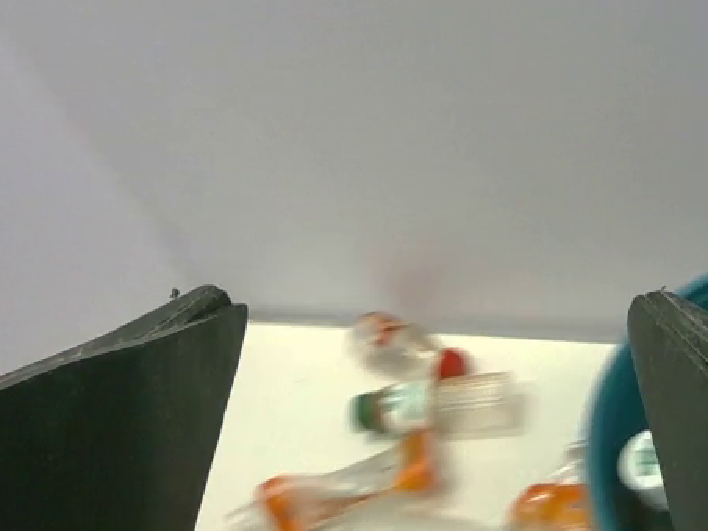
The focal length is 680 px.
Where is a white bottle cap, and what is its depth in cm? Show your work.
Location: (640, 466)
Edge pixels: (630, 439), (647, 504)
Size in the image = √((647 − 630)² + (504 − 439)²) = 67 px
True size ≈ 3.1 cm
Distance from the camera = focal length × true size / size in the image = 680 × 3.1 / 67 = 31.5 cm
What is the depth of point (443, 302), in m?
0.80
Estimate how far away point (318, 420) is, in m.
0.78
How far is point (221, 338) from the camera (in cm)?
13.8
